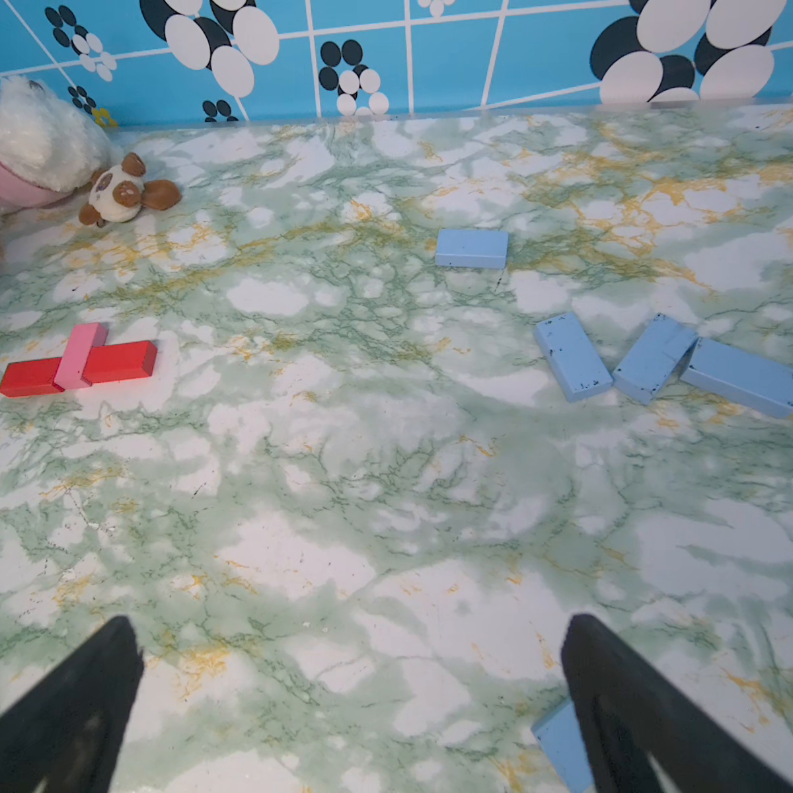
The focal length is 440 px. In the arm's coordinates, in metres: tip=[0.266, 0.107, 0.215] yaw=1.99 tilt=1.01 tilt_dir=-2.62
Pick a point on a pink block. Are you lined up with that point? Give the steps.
Pink block: at (88, 337)
Going straight down, the gripper lands at: (397, 659)
Offset right in the image ≈ -0.279 m
Offset up in the image ≈ 0.248 m
Image right, in the arm's axes = (cos(yaw), sin(yaw)) = (cos(1.99), sin(1.99)) = (-0.407, 0.913)
Image up, in the arm's axes = (-sin(yaw), cos(yaw)) = (-0.913, -0.407)
Move = offset right × image right + offset up × image up = -0.279 × (-0.407, 0.913) + 0.248 × (-0.913, -0.407) = (-0.113, -0.356) m
Target = tip + move = (0.266, 0.107) + (-0.113, -0.356) = (0.153, -0.249) m
Distance to move = √((-0.113)² + (-0.356)²) = 0.374 m
Lined up (within 0.02 m)? 0.374 ≥ 0.02, so no
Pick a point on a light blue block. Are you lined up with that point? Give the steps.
Light blue block: at (753, 381)
Going straight down, the gripper lands at: (397, 659)
Offset right in the image ≈ 0.242 m
Offset up in the image ≈ 0.148 m
Image right, in the arm's axes = (cos(yaw), sin(yaw)) = (cos(1.99), sin(1.99)) = (-0.407, 0.913)
Image up, in the arm's axes = (-sin(yaw), cos(yaw)) = (-0.913, -0.407)
Move = offset right × image right + offset up × image up = 0.242 × (-0.407, 0.913) + 0.148 × (-0.913, -0.407) = (-0.234, 0.161) m
Target = tip + move = (0.266, 0.107) + (-0.234, 0.161) = (0.032, 0.268) m
Distance to move = √((-0.234)² + 0.161²) = 0.284 m
Lined up (within 0.02 m)? 0.284 ≥ 0.02, so no
